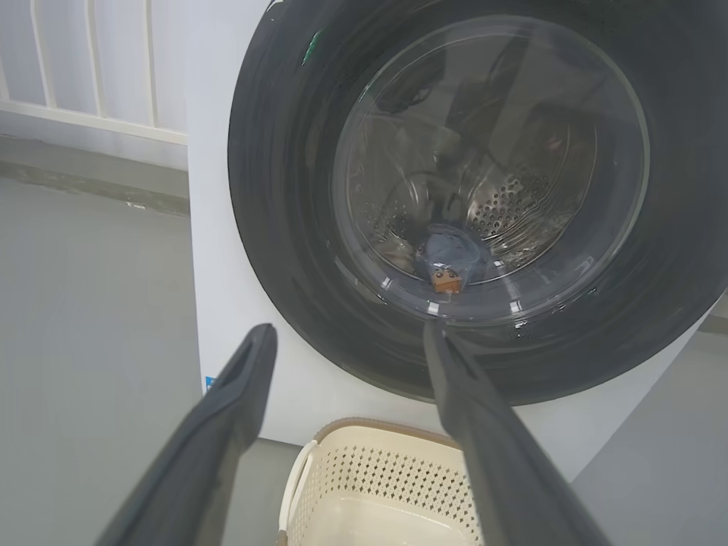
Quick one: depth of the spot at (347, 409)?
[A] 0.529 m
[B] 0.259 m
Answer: [A] 0.529 m
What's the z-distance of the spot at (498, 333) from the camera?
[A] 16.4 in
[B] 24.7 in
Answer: [A] 16.4 in
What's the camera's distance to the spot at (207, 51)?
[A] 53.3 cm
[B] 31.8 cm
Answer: [B] 31.8 cm
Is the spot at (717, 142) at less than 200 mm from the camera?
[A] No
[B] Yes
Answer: [A] No
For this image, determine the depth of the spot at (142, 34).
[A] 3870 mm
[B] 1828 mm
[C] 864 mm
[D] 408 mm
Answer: [C] 864 mm
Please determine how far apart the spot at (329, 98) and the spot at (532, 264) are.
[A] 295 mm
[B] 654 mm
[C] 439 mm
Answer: [A] 295 mm
